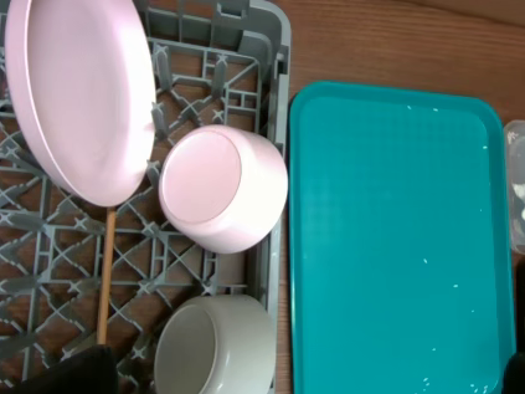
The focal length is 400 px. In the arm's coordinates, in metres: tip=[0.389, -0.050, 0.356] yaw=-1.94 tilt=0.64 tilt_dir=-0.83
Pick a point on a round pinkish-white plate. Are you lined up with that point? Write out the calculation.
Round pinkish-white plate: at (81, 101)
Spot straight below the gripper: (214, 295)
Error right in the image ≈ -0.109 m
Error up in the image ≈ 0.153 m
Image right, in the arm's axes = (cos(yaw), sin(yaw)) = (cos(-1.94), sin(-1.94)) = (-0.361, -0.933)
Image up, in the arm's axes = (-sin(yaw), cos(yaw)) = (0.933, -0.361)
Move = error right × image right + error up × image up = -0.109 × (-0.361, -0.933) + 0.153 × (0.933, -0.361) = (0.182, 0.046) m
Target = tip + move = (0.389, -0.050) + (0.182, 0.046) = (0.571, -0.004) m
Length of the move = √(0.182² + 0.046²) = 0.188 m
Lined up (within 0.02 m)? 0.188 ≥ 0.02, so no
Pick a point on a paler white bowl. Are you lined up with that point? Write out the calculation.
Paler white bowl: at (211, 366)
Spot straight below the gripper: (214, 295)
Error right in the image ≈ -0.003 m
Error up in the image ≈ -0.050 m
Image right, in the arm's axes = (cos(yaw), sin(yaw)) = (cos(-1.94), sin(-1.94)) = (-0.361, -0.933)
Image up, in the arm's axes = (-sin(yaw), cos(yaw)) = (0.933, -0.361)
Move = error right × image right + error up × image up = -0.003 × (-0.361, -0.933) + (-0.050) × (0.933, -0.361) = (-0.046, 0.021) m
Target = tip + move = (0.389, -0.050) + (-0.046, 0.021) = (0.343, -0.029) m
Length of the move = √((-0.046)² + 0.021²) = 0.051 m
Lined up (within 0.02 m)? 0.051 ≥ 0.02, so no
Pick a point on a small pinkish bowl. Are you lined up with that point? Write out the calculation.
Small pinkish bowl: at (224, 187)
Spot straight below the gripper: (214, 295)
Error right in the image ≈ 0.003 m
Error up in the image ≈ 0.090 m
Image right, in the arm's axes = (cos(yaw), sin(yaw)) = (cos(-1.94), sin(-1.94)) = (-0.361, -0.933)
Image up, in the arm's axes = (-sin(yaw), cos(yaw)) = (0.933, -0.361)
Move = error right × image right + error up × image up = 0.003 × (-0.361, -0.933) + 0.090 × (0.933, -0.361) = (0.083, -0.035) m
Target = tip + move = (0.389, -0.050) + (0.083, -0.035) = (0.472, -0.085) m
Length of the move = √(0.083² + (-0.035)²) = 0.090 m
Lined up (within 0.02 m)? 0.090 ≥ 0.02, so no
